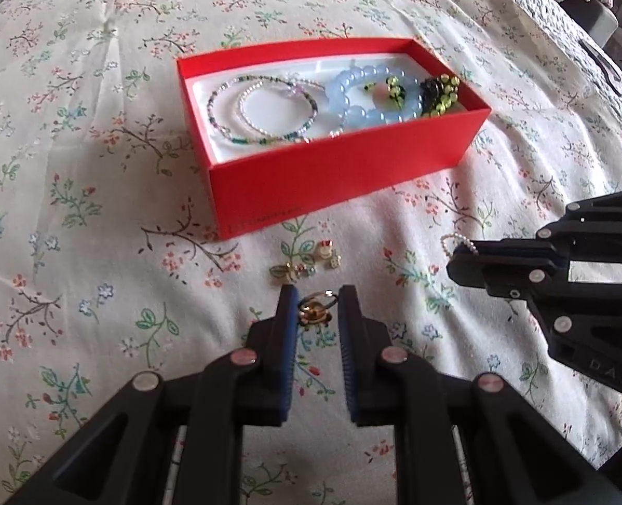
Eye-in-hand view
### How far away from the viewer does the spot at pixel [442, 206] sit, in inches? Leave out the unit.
7.9

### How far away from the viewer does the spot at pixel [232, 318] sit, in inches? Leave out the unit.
6.1

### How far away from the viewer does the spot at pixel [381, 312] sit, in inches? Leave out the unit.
6.4

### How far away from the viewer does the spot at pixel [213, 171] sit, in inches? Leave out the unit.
4.6

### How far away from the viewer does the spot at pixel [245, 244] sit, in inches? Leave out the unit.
6.7

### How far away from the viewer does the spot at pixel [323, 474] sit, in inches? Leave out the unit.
4.8

